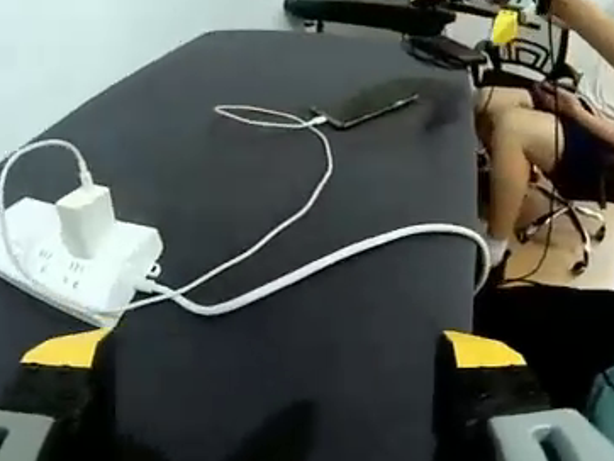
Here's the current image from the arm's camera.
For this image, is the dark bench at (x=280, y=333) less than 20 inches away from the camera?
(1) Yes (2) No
1

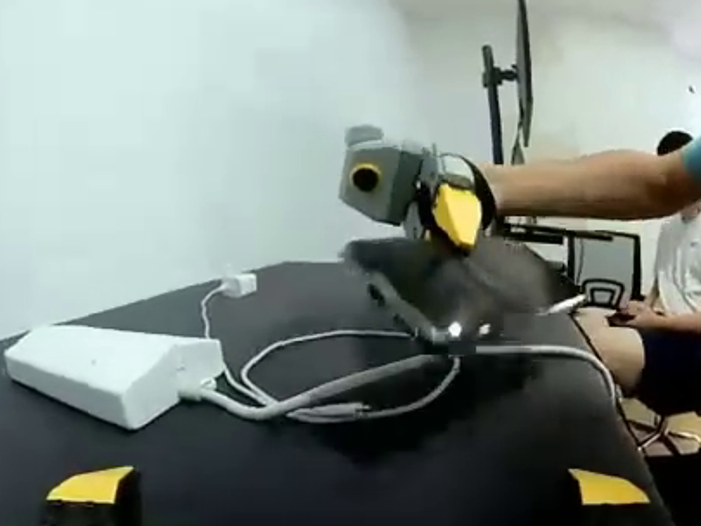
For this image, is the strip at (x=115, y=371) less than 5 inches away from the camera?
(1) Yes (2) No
2

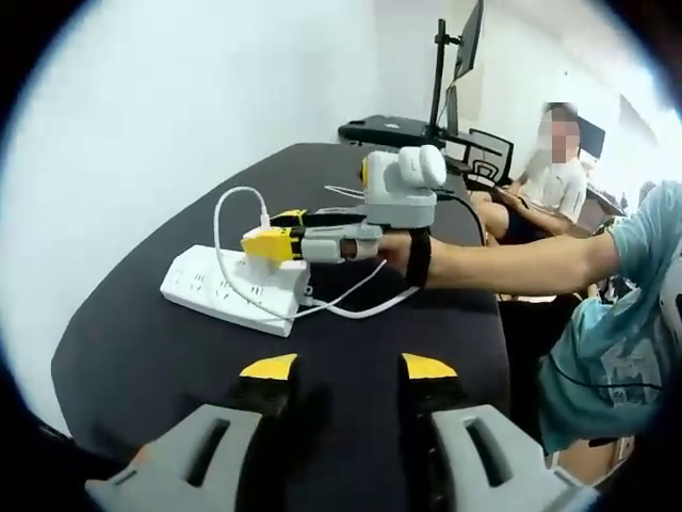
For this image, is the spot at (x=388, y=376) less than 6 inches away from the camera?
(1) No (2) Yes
1

